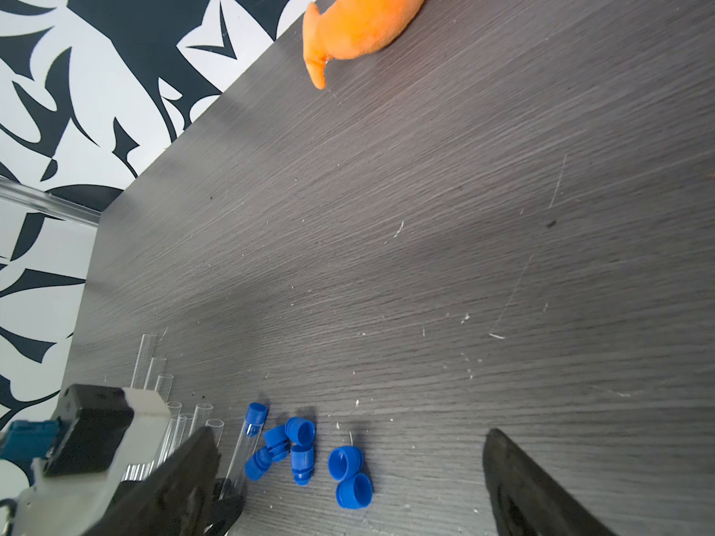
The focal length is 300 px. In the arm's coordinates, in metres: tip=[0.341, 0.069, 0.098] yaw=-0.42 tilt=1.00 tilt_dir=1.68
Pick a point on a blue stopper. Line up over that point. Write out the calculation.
Blue stopper: pixel (345, 458)
Going straight down, the gripper lands at: (461, 421)
Gap right in the picture ~ -0.069 m
Gap up in the picture ~ -0.023 m
Picture right, in the arm's axes = (cos(yaw), sin(yaw)) = (cos(-0.42), sin(-0.42)) = (0.913, -0.408)
Picture up, in the arm's axes = (-sin(yaw), cos(yaw)) = (0.408, 0.913)
Move = gap right * picture right + gap up * picture up = -0.069 * (0.913, -0.408) + (-0.023) * (0.408, 0.913) = (-0.072, 0.007) m
Target = tip + move = (0.341, 0.069) + (-0.072, 0.007) = (0.269, 0.076) m
Distance to move = sqrt((-0.072)**2 + 0.007**2) = 0.072 m
Lined up already (within 0.02 m)? 0.072 >= 0.02, so no
